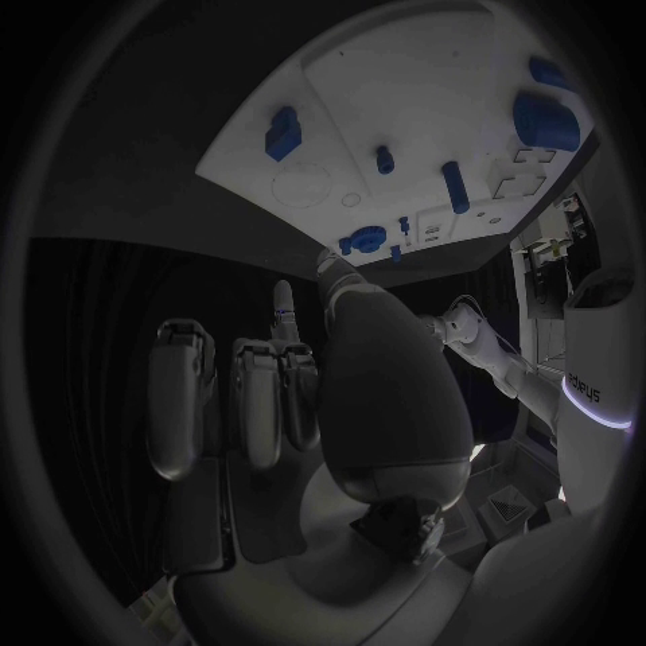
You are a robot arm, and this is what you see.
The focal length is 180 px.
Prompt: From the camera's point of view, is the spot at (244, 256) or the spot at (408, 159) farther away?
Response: The spot at (244, 256)

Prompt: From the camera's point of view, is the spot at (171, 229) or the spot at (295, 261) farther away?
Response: The spot at (295, 261)

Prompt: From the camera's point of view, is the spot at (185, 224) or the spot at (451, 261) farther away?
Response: The spot at (451, 261)

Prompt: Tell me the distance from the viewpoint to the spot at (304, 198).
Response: 184 millimetres

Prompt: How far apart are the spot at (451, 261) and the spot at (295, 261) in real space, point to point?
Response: 485 millimetres

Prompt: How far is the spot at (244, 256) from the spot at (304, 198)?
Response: 174 millimetres

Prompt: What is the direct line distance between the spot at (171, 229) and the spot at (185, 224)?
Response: 24 millimetres

